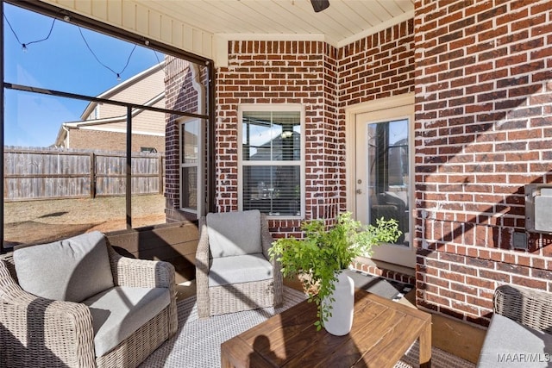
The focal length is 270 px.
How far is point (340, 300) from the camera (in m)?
1.479
